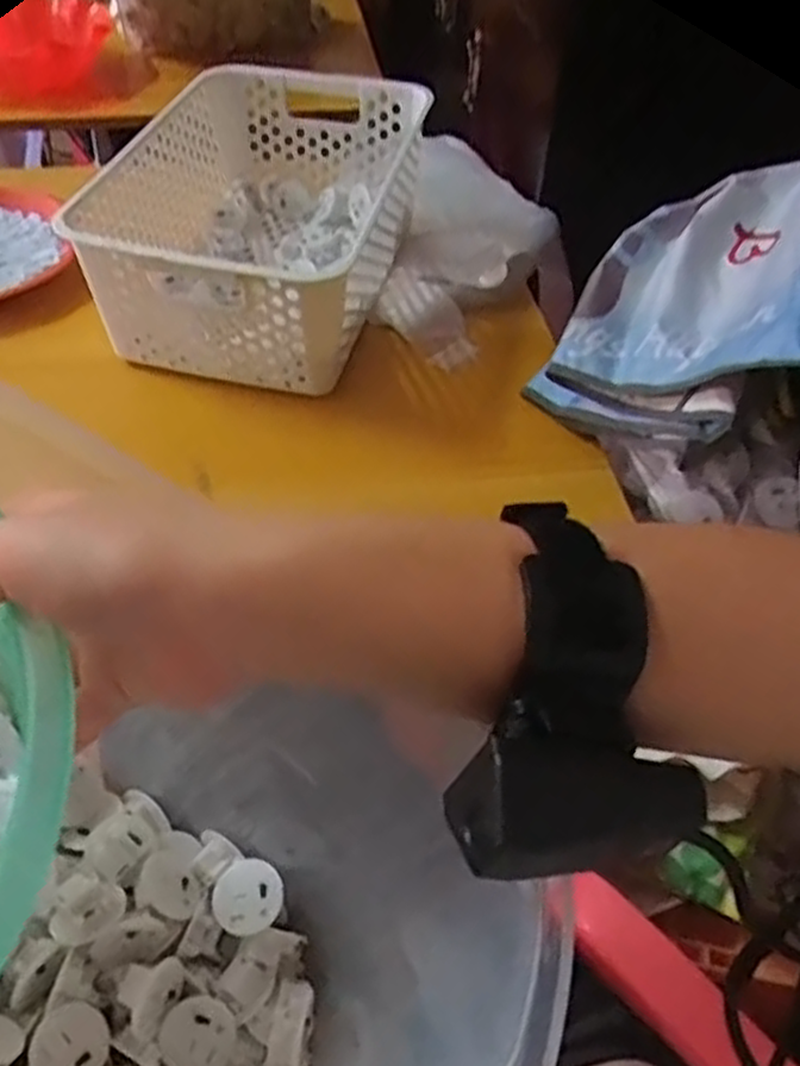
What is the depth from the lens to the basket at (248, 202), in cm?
66.1
